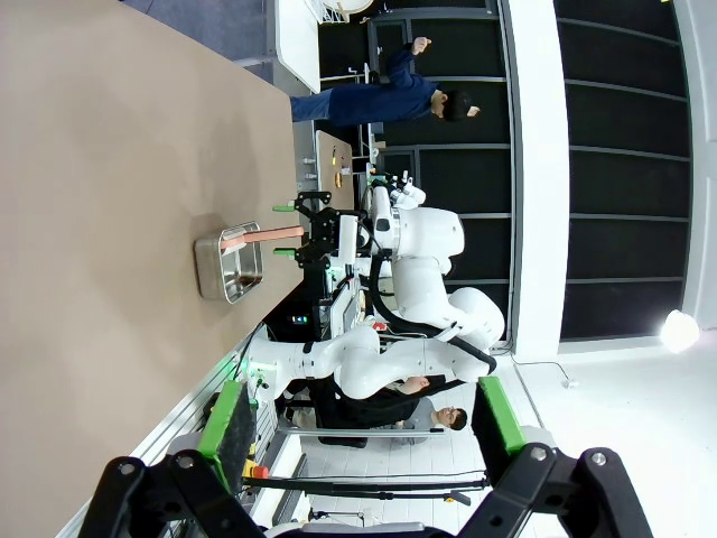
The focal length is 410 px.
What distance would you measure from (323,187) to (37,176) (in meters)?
1.858

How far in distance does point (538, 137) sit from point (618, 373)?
2.630 meters

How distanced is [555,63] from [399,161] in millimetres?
2000

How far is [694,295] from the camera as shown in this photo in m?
3.672

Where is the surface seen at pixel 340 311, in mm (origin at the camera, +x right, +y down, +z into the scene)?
(-103, 219, 2516)

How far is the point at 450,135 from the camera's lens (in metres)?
4.082

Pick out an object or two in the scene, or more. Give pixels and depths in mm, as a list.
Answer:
- pan [219, 270]: 638 mm

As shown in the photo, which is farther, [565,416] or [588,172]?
[588,172]

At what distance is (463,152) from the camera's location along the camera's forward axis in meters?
4.122

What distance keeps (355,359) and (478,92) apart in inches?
147.51

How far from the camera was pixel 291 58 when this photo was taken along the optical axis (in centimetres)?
122.3

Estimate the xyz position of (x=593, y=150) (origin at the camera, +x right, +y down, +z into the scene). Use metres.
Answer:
(2.478, -1.308, 3.629)

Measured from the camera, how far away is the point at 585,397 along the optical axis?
134.29 inches

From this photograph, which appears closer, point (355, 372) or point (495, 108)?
point (355, 372)

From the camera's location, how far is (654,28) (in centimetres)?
299.1

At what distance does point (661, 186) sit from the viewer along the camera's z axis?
357.5 centimetres

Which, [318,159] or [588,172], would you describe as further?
[588,172]

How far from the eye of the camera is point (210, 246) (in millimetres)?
635
